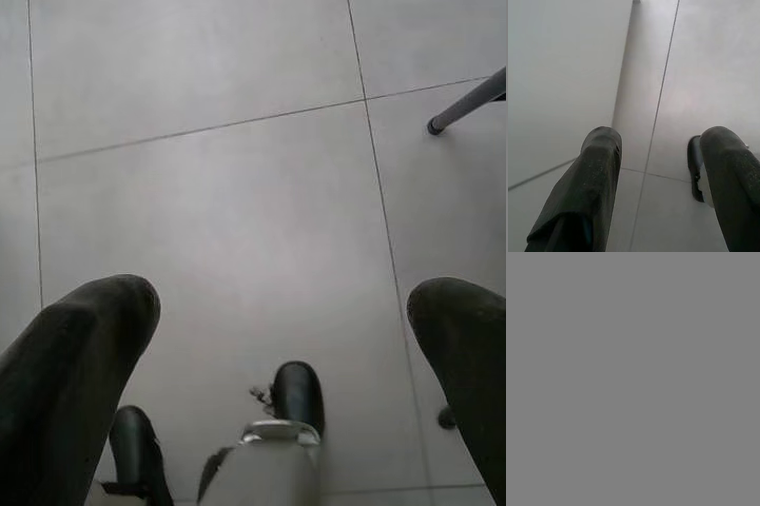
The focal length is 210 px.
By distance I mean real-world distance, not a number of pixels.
[request] Measure the spot at [672, 157] to the spot at [712, 38], straight line. Tell me briefly.
[reply] About 36.7 cm, straight-line.
[request] Measure the spot at [759, 59] to the spot at [688, 89], straight line. Tell me briefly.
[reply] About 21.8 cm, straight-line.
[request] Measure the spot at [758, 14] to the spot at [688, 106], straight line. Tell me briefly.
[reply] About 32.8 cm, straight-line.
[request] From the camera, how far is the spot at [688, 106]? Tell me briefly.
[reply] The spot at [688, 106] sits about 62.4 cm away.
[request] How far off is the spot at [758, 14] from whoever took this picture? Tell me briefly.
[reply] 58.6 cm, roughly.
[request] What is the depth value of the spot at [712, 38]? Tell me briefly.
[reply] About 60.5 cm from the camera.
[request] Report the depth value at the spot at [688, 89]. Tell me briefly.
[reply] Looks like 62.0 cm.
[request] Report the depth value at the spot at [672, 157]. Tell me briefly.
[reply] About 63.7 cm from the camera.
